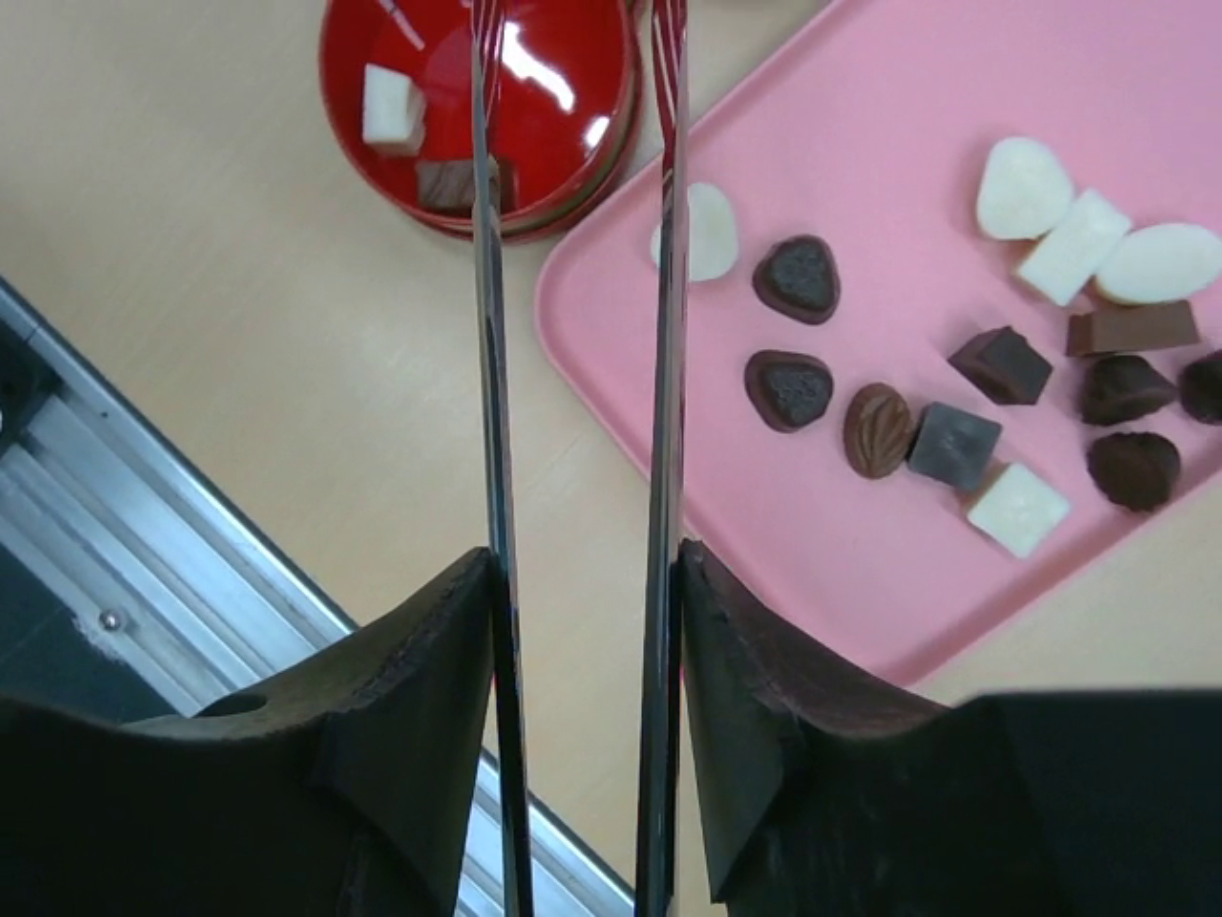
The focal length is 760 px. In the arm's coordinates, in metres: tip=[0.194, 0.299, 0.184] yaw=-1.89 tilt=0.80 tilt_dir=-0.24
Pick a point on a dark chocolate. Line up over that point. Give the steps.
Dark chocolate: at (795, 281)
Where the gripper would land: (634, 483)
Offset right in the image ≈ 0.060 m
Offset up in the image ≈ 0.074 m
Image right, in the arm's axes = (cos(yaw), sin(yaw)) = (cos(-1.89), sin(-1.89)) = (-0.314, -0.949)
Image up, in the arm's axes = (-sin(yaw), cos(yaw)) = (0.949, -0.314)
Move = offset right · image right + offset up · image up = 0.060 · (-0.314, -0.949) + 0.074 · (0.949, -0.314) = (0.051, -0.080) m
Target = tip + move = (0.194, 0.299) + (0.051, -0.080) = (0.245, 0.219) m
Length of the move = √(0.051² + (-0.080)²) = 0.095 m
Already lined up (within 0.02 m)? 0.095 ≥ 0.02, so no
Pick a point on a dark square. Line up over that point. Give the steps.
Dark square: at (957, 440)
Where the gripper would land: (634, 483)
Offset right in the image ≈ 0.117 m
Offset up in the image ≈ 0.018 m
Image right, in the arm's axes = (cos(yaw), sin(yaw)) = (cos(-1.89), sin(-1.89)) = (-0.314, -0.949)
Image up, in the arm's axes = (-sin(yaw), cos(yaw)) = (0.949, -0.314)
Move = offset right · image right + offset up · image up = 0.117 · (-0.314, -0.949) + 0.018 · (0.949, -0.314) = (-0.020, -0.117) m
Target = tip + move = (0.194, 0.299) + (-0.020, -0.117) = (0.174, 0.182) m
Length of the move = √((-0.020)² + (-0.117)²) = 0.119 m
Already lined up (within 0.02 m)? 0.119 ≥ 0.02, so no
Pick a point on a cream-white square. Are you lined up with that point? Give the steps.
Cream-white square: at (1020, 507)
Where the gripper would land: (634, 483)
Offset right in the image ≈ 0.140 m
Offset up in the image ≈ -0.007 m
Image right, in the arm's axes = (cos(yaw), sin(yaw)) = (cos(-1.89), sin(-1.89)) = (-0.314, -0.949)
Image up, in the arm's axes = (-sin(yaw), cos(yaw)) = (0.949, -0.314)
Move = offset right · image right + offset up · image up = 0.140 · (-0.314, -0.949) + (-0.007) · (0.949, -0.314) = (-0.051, -0.131) m
Target = tip + move = (0.194, 0.299) + (-0.051, -0.131) = (0.143, 0.168) m
Length of the move = √((-0.051)² + (-0.131)²) = 0.141 m
Lined up (within 0.02 m)? 0.141 ≥ 0.02, so no
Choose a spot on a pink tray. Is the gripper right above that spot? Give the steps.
Pink tray: at (854, 138)
Where the gripper would land: (634, 483)
Offset right in the image ≈ 0.082 m
Offset up in the image ≈ 0.127 m
Image right, in the arm's axes = (cos(yaw), sin(yaw)) = (cos(-1.89), sin(-1.89)) = (-0.314, -0.949)
Image up, in the arm's axes = (-sin(yaw), cos(yaw)) = (0.949, -0.314)
Move = offset right · image right + offset up · image up = 0.082 · (-0.314, -0.949) + 0.127 · (0.949, -0.314) = (0.095, -0.118) m
Target = tip + move = (0.194, 0.299) + (0.095, -0.118) = (0.289, 0.181) m
Length of the move = √(0.095² + (-0.118)²) = 0.151 m
Lined up (within 0.02 m)? 0.151 ≥ 0.02, so no
